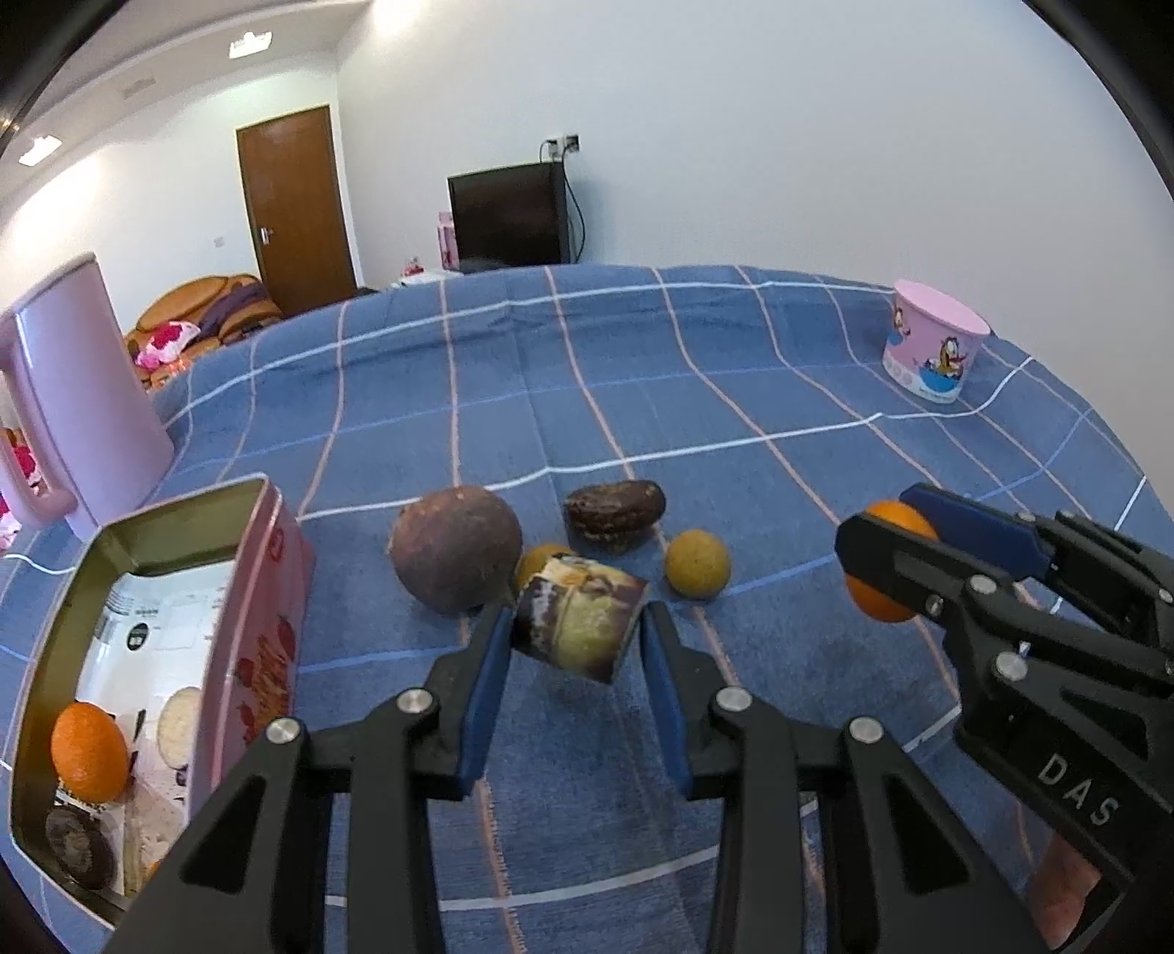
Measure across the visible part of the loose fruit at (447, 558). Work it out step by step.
True span ≈ 4.8 cm
Edges: (400, 581), (519, 524)
Span in pixels = √((519 − 400)² + (581 − 524)²) = 132 px
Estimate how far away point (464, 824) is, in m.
0.11
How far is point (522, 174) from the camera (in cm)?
129.3
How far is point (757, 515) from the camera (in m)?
0.20
